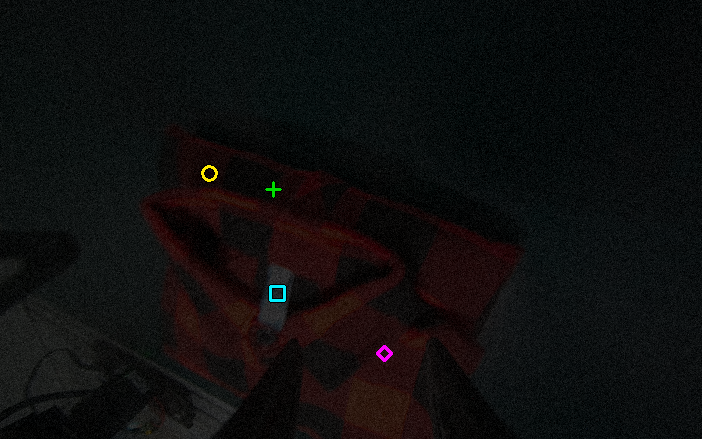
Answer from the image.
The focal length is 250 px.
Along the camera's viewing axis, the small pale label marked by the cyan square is 0.157m out.
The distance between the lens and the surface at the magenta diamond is 0.150m.
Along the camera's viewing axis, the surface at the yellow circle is 0.164m out.
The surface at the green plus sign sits 0.152m from the camera.
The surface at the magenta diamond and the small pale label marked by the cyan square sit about 0.075m from each other.
